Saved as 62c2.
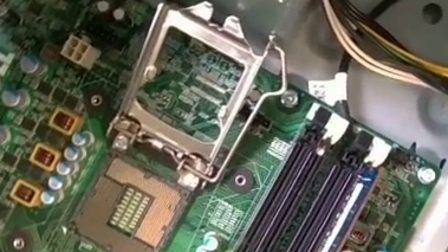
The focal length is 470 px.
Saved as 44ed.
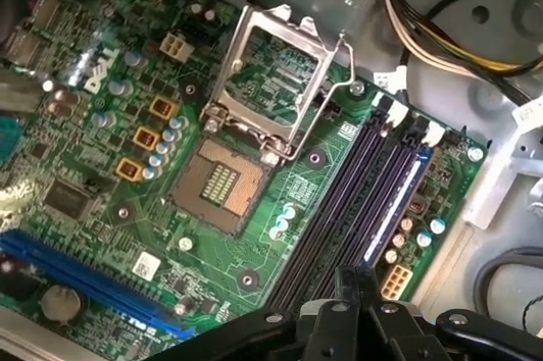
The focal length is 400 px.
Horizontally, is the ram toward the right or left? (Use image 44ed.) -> Right.
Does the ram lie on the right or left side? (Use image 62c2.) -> Right.
